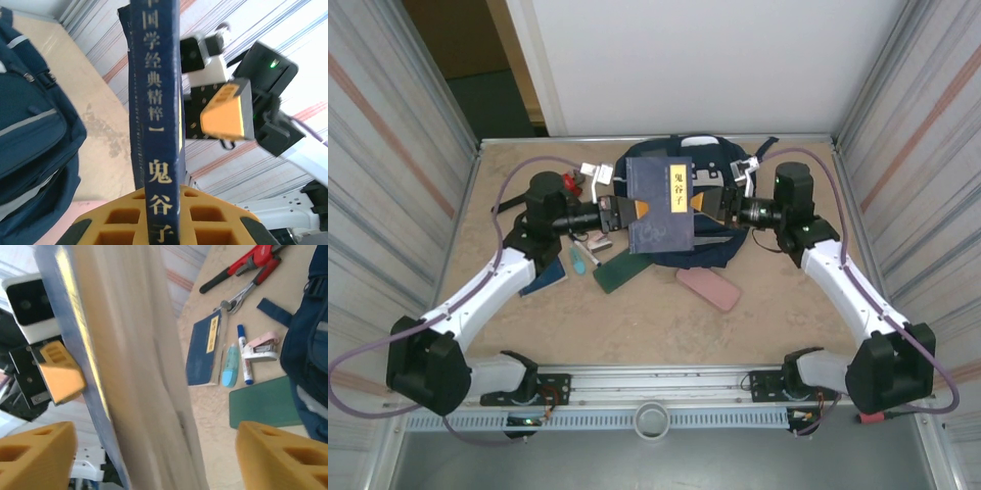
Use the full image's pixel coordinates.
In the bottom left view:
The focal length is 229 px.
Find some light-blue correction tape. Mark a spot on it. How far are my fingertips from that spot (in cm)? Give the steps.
Where the fingertips would meet: at (156, 432), depth ≈ 9.4 cm
Light-blue correction tape: at (230, 366), depth ≈ 46.0 cm
Forward = object depth - fingertip depth = 46.0 - 9.4 = 36.6 cm
Right of the fingertips ≈ 15.1 cm
Down from the fingertips ≈ -0.1 cm
Distance = sqrt(forward^2 + right^2 + down^2) = sqrt(36.6^2 + 15.1^2 + (-0.1)^2) = 39.6 cm
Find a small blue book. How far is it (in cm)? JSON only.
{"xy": [203, 351], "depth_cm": 56.4}
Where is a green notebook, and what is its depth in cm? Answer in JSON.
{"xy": [266, 400], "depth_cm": 36.1}
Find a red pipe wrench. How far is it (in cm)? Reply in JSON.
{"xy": [249, 256], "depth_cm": 51.5}
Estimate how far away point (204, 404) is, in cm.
50.9
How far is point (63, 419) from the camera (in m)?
0.772
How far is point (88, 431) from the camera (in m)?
0.834
